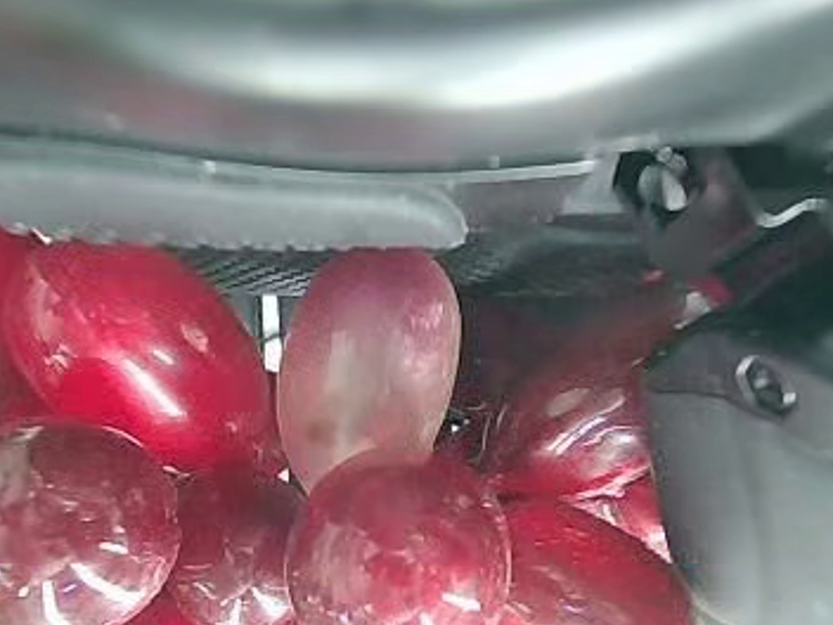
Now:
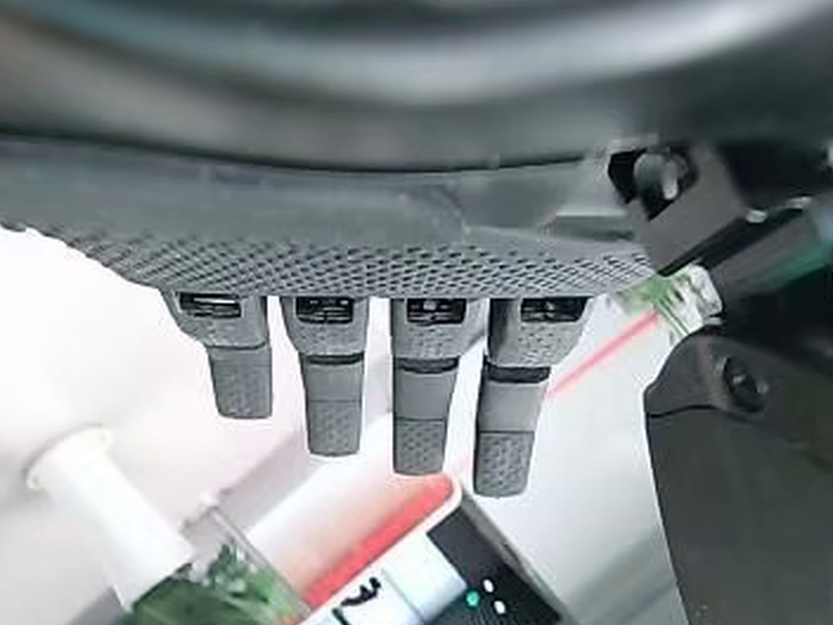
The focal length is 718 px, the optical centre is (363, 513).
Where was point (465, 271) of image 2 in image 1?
moved
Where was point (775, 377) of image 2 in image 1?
on the gripper
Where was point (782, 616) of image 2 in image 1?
on the gripper
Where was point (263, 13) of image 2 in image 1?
on the gripper
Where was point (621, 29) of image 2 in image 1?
on the gripper
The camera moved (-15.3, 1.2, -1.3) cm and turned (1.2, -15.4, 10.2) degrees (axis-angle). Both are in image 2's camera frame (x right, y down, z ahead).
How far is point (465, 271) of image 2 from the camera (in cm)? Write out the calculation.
Match in image 1: it moved, so can't triangulate
Estimated depth ≈ 7.7 cm
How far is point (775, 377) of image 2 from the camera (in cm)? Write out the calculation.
Match in image 1: it moves with the camera, so can't triangulate
Estimated depth ≈ 6.3 cm
